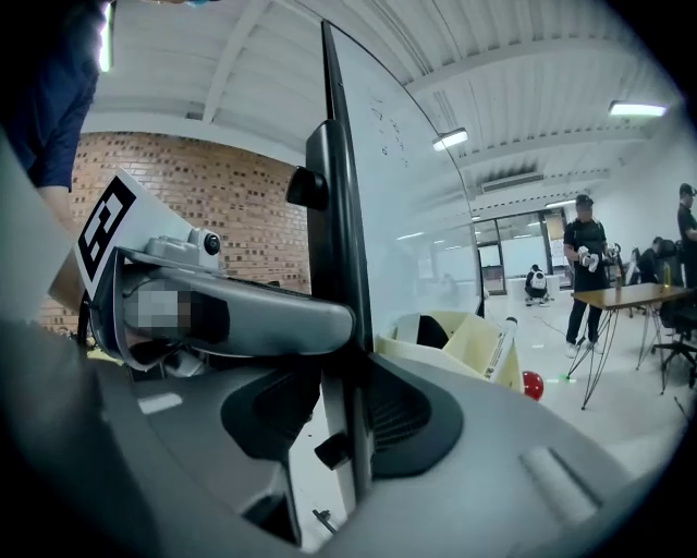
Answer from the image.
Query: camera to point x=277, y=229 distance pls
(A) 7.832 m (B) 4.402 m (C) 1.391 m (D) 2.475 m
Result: C
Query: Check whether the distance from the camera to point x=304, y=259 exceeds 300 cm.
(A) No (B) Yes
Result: A
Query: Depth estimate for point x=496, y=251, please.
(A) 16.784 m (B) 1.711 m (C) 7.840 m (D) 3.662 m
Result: D
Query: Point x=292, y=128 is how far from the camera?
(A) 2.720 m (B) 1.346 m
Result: B
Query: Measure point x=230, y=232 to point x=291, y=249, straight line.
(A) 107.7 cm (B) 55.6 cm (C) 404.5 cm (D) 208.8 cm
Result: B
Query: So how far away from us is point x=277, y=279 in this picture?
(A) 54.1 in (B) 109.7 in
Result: A
